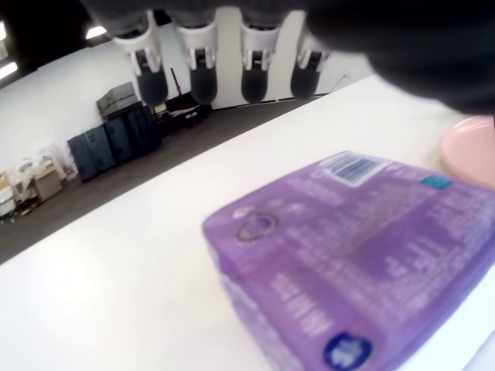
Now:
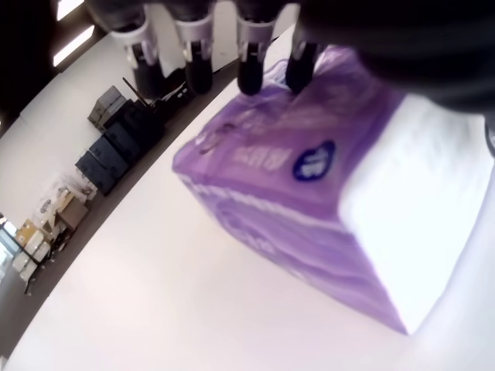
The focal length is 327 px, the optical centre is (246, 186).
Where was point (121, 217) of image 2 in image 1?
[80, 233]
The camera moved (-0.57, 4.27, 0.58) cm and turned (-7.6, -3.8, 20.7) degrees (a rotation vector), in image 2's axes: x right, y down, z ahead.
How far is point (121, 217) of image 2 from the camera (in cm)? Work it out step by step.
Same point in image 1: (80, 233)
Lens distortion: too large to triangulate
Depth by eye ≈ 43.1 cm
